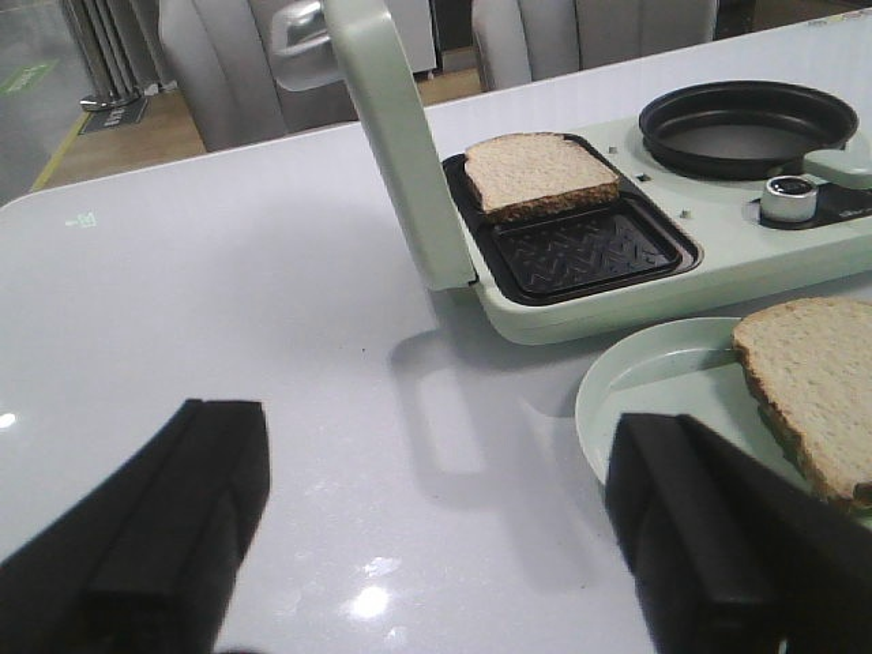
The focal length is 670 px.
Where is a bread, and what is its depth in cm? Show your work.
Position in the image: (522, 176)
Edge pixels: (470, 184), (601, 162)
Span in pixels = √((601 − 470)² + (184 − 162)²) = 133 px
Real span ≈ 10.7 cm
Distance = focal length × real span / span in pixels = 670 × 10.7 / 133 = 53.9 cm
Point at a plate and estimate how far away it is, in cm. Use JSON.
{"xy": [673, 368], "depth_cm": 43.4}
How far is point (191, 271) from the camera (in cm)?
63.6
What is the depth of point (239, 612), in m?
0.35
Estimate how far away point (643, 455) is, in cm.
9.4
